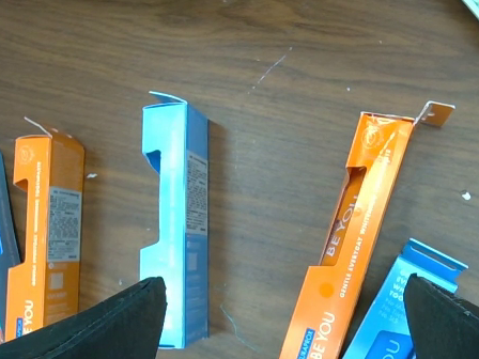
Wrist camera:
Counting pixel columns from the left edge, does the orange carton at (333, 284) come after the middle column?
(A) yes (B) no

(A)

Which half of the picture (right or left) would you mask so that the orange carton at (333, 284) disappears?
(A) right (B) left

(A)

